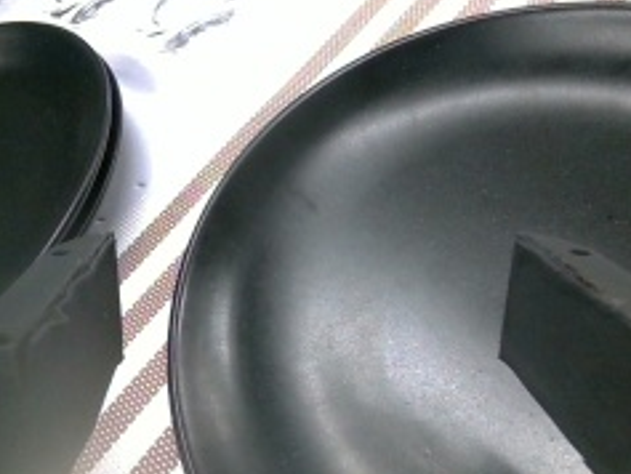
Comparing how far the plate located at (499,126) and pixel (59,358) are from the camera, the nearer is pixel (59,358).
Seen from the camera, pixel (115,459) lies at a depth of eighteen centimetres.
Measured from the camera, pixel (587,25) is twenty centimetres away.
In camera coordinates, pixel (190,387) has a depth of sixteen centimetres.
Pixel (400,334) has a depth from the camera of seventeen centimetres.
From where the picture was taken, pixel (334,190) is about twenty centimetres away.
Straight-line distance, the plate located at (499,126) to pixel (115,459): seventeen centimetres.
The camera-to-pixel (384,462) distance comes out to fifteen centimetres.
